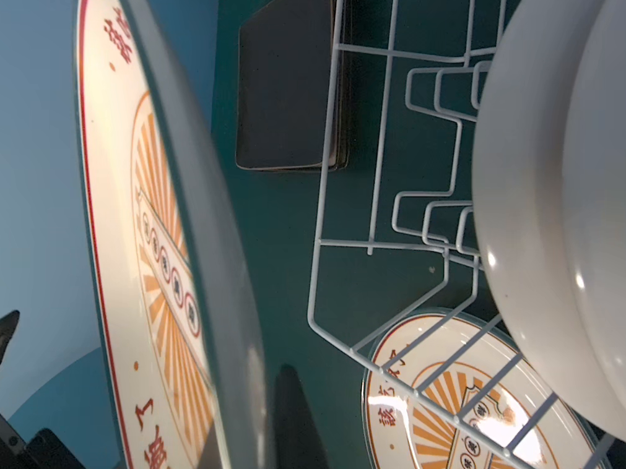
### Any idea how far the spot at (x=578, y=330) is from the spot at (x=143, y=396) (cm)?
16 cm

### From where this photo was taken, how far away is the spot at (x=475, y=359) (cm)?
35 cm

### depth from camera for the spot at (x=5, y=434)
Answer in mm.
258 mm

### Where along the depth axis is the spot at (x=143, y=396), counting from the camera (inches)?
7 in

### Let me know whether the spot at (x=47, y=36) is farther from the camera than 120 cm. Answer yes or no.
no

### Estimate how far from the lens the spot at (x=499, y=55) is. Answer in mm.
145 mm

